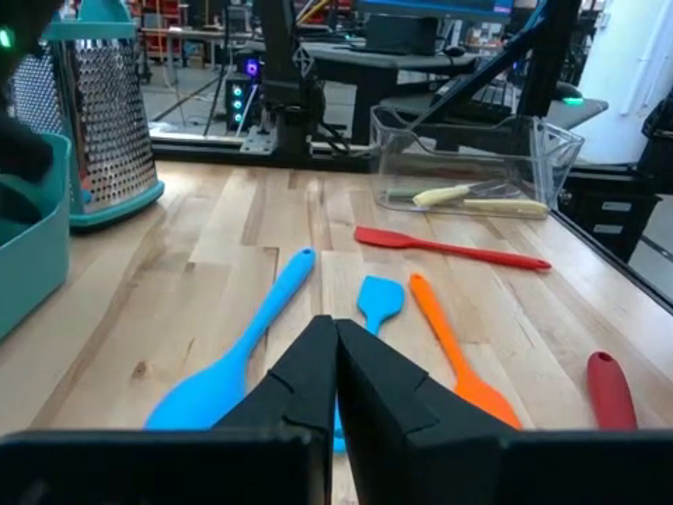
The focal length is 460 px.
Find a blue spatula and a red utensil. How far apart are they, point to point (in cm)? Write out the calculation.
Blue spatula: at (380, 299), depth: about 39.8 cm
Red utensil: at (607, 385), depth: about 30.0 cm
Gap across the image: about 14.2 cm
Depth gap = 39.8 - 30.0 = 9.8 cm
Distance = sqrt(gap across the image^2 + depth gap^2) = sqrt(14.2^2 + 9.8^2) = 17.3 cm
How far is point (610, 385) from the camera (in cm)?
30.0
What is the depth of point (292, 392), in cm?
6.9
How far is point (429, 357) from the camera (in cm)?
33.9
